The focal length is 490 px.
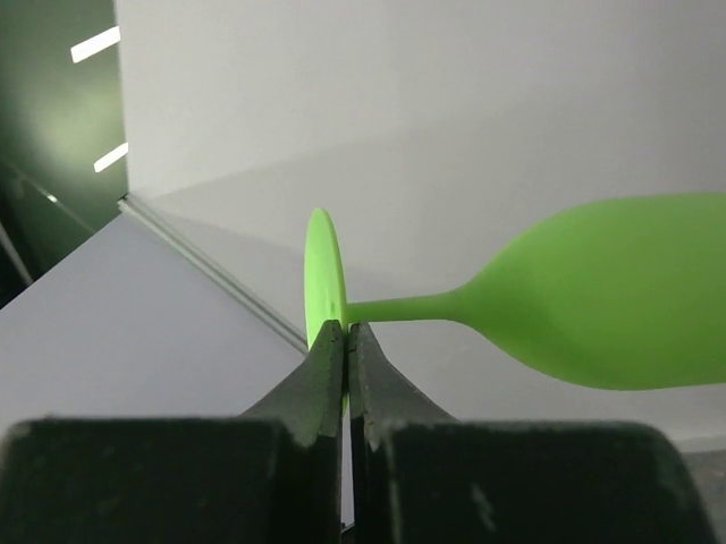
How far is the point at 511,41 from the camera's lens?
0.409 m

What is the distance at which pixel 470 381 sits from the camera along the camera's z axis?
0.830 metres

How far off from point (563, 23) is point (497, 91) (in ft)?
0.264

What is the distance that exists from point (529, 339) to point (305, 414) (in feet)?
0.301

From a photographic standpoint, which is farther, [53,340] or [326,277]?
[53,340]

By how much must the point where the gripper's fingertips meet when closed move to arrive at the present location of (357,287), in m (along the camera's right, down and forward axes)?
(-0.004, 0.008, 0.669)

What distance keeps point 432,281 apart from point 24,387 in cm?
75.8

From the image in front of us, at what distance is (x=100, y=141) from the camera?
1.512m

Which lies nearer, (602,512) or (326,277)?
(602,512)

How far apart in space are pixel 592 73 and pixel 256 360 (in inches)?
33.08

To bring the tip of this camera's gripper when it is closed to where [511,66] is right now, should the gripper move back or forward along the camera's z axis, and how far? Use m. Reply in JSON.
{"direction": "forward", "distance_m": 0.274}

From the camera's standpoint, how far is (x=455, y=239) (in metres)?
0.612

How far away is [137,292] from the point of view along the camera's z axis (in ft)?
3.286

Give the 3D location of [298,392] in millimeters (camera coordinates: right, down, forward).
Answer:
(-12, 22, 89)

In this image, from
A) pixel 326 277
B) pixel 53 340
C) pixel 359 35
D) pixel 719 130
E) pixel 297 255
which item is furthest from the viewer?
pixel 53 340

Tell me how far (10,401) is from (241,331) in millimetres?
428

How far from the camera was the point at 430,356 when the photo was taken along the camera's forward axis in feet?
2.771

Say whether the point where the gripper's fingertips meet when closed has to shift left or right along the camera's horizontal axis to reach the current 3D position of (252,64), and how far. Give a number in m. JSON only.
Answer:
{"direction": "left", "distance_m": 0.130}

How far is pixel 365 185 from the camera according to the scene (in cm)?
63.5

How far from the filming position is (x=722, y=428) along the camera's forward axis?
57.1 centimetres

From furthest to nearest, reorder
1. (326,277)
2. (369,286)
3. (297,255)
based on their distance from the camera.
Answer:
(297,255) → (369,286) → (326,277)

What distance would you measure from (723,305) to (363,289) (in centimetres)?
68.7

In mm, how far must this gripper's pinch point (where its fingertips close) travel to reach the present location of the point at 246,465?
117

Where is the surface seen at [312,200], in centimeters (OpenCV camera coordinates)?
(-7.4, -10.6, 72.0)

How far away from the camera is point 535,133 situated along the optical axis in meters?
0.455

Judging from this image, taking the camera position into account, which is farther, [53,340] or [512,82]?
[53,340]

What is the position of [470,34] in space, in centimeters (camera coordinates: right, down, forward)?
(9.2, -20.5, 42.4)
